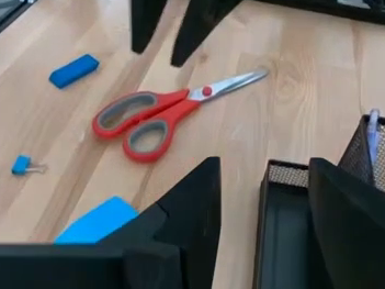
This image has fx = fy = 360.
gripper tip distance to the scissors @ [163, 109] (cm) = 24.7
